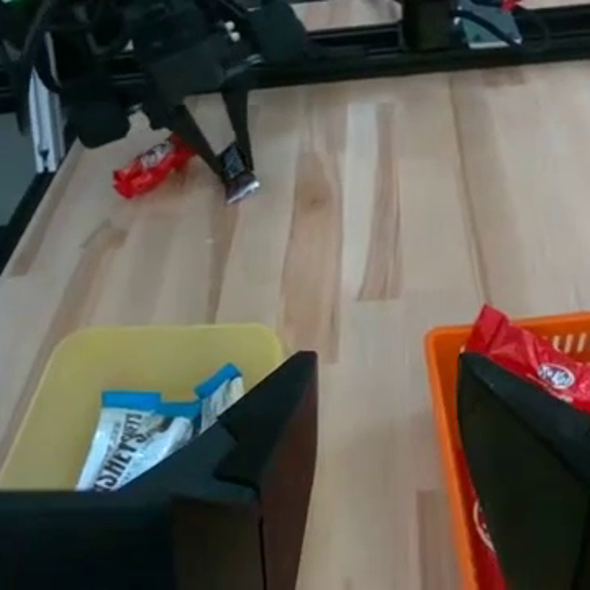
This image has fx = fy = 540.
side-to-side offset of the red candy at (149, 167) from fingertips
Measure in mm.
Left by 181 millimetres.
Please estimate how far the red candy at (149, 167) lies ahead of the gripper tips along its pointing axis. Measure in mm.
363 millimetres.
